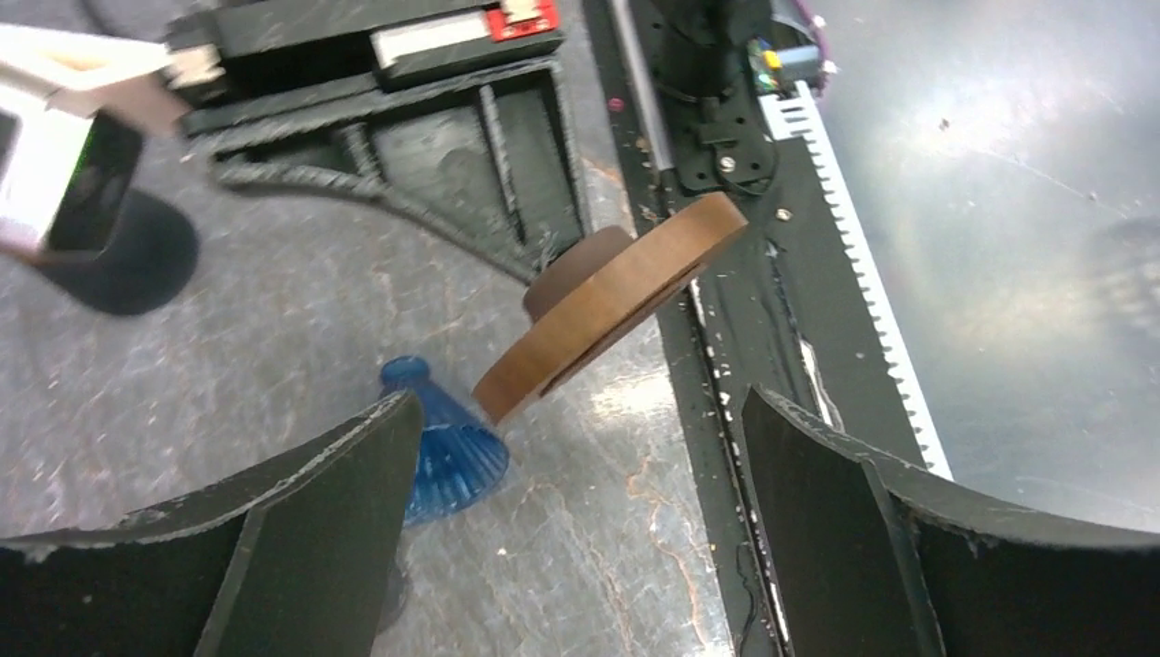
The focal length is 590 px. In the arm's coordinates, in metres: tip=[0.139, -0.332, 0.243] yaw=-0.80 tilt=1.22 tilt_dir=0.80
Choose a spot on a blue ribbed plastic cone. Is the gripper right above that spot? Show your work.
Blue ribbed plastic cone: at (435, 452)
Spot straight below the gripper: (613, 482)
Gap right in the image ≈ -0.112 m
Gap up in the image ≈ 0.018 m
Image right, in the arm's axes = (cos(yaw), sin(yaw)) = (cos(-0.80), sin(-0.80)) = (0.697, -0.717)
Image up, in the arm's axes = (-sin(yaw), cos(yaw)) = (0.717, 0.697)
Move = gap right × image right + gap up × image up = -0.112 × (0.697, -0.717) + 0.018 × (0.717, 0.697) = (-0.065, 0.093) m
Goal = tip + move = (0.139, -0.332) + (-0.065, 0.093) = (0.074, -0.239) m
Distance to move = √((-0.065)² + 0.093²) = 0.113 m
Lined up (within 0.02 m)? 0.113 ≥ 0.02, so no
